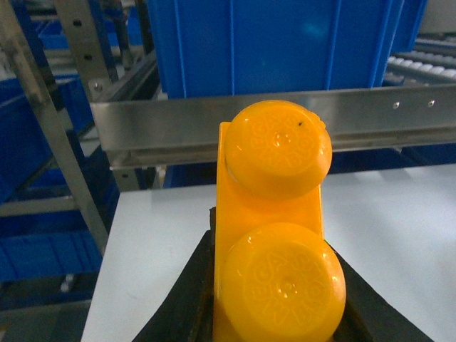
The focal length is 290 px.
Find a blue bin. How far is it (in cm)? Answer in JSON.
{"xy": [219, 48], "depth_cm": 36.2}
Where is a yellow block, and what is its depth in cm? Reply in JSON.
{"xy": [279, 290], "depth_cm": 6.1}
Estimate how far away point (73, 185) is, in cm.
57.0
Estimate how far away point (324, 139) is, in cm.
6.9
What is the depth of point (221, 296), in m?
0.07
